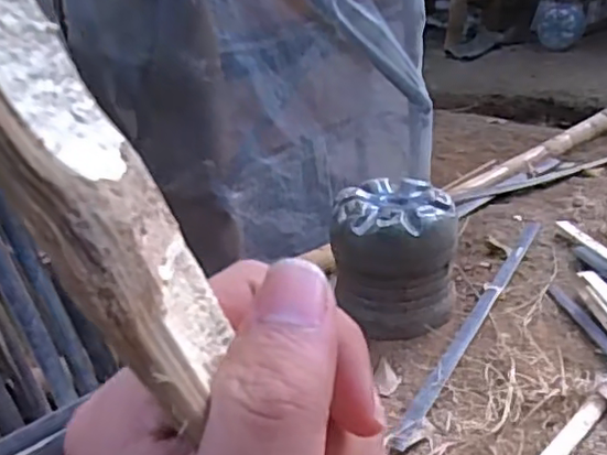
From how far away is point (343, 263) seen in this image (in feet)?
4.197

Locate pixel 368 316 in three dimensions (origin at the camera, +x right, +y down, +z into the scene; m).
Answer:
(0.122, 0.168, 1.289)

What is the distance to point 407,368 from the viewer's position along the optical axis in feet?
4.002

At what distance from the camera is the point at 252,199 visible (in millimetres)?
1580

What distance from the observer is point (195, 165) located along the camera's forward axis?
1.642m

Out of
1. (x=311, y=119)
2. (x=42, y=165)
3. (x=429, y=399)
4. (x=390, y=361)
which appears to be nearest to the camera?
(x=42, y=165)

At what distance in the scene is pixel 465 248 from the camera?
160.7cm

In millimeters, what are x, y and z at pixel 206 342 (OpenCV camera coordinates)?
(-18, 21, 130)

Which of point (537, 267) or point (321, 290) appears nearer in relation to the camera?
point (321, 290)

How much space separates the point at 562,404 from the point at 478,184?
96.9 cm

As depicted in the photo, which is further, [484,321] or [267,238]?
[267,238]

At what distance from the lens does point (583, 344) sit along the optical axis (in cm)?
121.9

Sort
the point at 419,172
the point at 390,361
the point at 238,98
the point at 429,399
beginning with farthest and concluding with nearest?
the point at 419,172 > the point at 238,98 > the point at 390,361 > the point at 429,399

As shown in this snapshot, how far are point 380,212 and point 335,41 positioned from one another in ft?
1.933

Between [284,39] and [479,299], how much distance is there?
2.330 feet

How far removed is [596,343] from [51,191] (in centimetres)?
126.0

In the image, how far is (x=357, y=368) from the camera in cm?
14.6

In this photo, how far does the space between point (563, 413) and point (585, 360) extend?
0.515ft

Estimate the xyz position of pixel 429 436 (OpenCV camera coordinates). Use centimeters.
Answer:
(19.3, 32.3, 103.9)

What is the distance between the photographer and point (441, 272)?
1.270 metres

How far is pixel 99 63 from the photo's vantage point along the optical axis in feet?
5.795

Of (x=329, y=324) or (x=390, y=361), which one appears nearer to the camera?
(x=329, y=324)

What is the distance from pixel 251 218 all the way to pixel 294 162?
18.1cm
